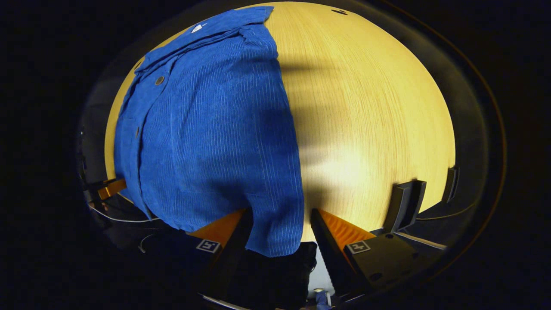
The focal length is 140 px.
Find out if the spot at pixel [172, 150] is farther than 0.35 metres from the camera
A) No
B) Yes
A
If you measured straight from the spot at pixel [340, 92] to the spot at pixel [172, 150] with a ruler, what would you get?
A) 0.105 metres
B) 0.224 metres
B
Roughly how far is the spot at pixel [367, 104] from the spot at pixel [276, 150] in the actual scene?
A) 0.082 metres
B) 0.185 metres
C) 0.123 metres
C
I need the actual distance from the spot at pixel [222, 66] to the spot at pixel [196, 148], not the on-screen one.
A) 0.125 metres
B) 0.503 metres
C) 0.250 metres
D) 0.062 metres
A
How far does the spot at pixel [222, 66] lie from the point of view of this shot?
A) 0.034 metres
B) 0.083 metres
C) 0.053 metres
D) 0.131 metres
D
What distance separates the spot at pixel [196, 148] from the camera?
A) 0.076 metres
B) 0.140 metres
B
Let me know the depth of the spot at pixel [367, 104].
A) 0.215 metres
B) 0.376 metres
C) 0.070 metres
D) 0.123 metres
D
